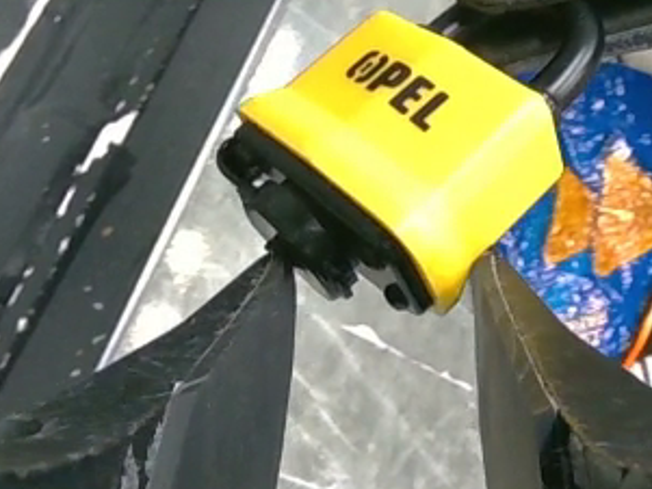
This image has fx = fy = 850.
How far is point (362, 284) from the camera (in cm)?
45.7
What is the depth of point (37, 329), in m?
0.371
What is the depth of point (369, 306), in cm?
45.8
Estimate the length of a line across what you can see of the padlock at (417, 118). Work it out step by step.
Actual size ≈ 4.4 cm
Edge pixels: (333, 48), (526, 209)
Size in pixels = √((526 - 333)² + (209 - 48)²) = 251 px
